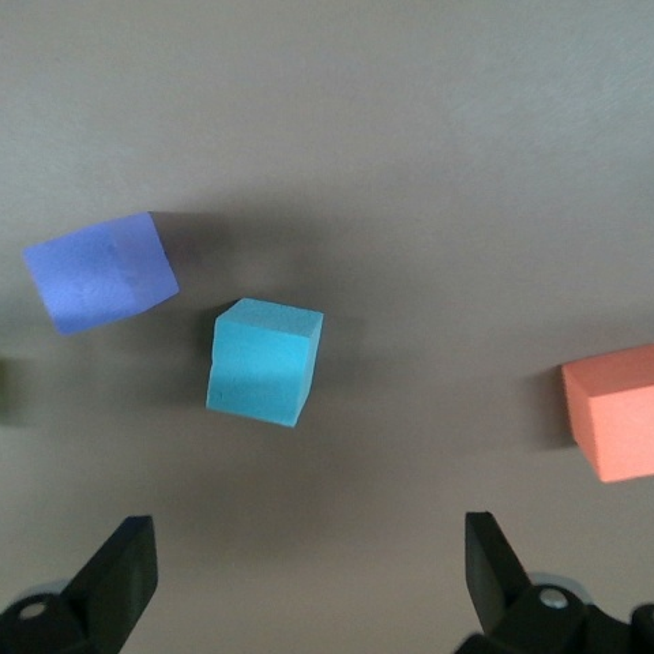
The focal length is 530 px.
* **the orange block side relative to gripper (left/right):** right
* **the orange block depth value:** 30.9 centimeters
